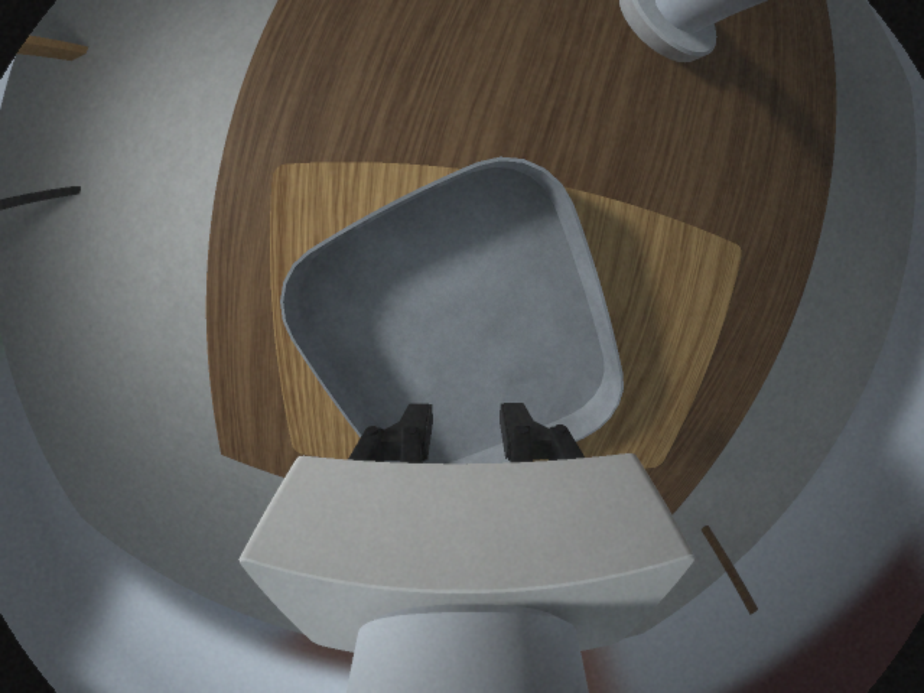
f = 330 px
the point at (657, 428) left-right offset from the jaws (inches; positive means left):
-8.0
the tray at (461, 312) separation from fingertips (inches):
4.2
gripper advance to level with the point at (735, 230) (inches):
4.8
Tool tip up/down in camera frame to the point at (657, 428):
down
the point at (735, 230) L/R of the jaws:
right
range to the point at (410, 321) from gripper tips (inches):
4.4
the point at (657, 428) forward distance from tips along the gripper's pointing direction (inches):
4.9
